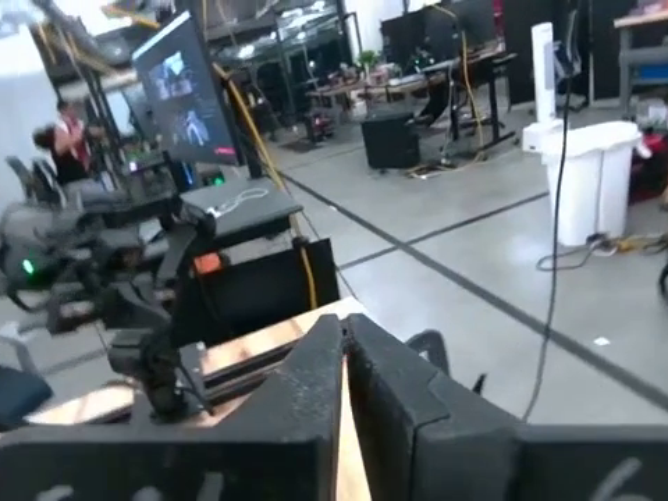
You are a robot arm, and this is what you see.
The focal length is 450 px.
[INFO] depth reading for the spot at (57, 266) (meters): 0.5
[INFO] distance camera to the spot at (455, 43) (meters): 4.3
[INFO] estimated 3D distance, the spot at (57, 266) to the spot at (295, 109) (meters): 5.6
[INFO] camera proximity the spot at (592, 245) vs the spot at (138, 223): spot at (138, 223)
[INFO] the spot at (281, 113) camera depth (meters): 5.8
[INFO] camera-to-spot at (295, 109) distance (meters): 5.8
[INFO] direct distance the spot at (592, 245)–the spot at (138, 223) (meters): 2.7
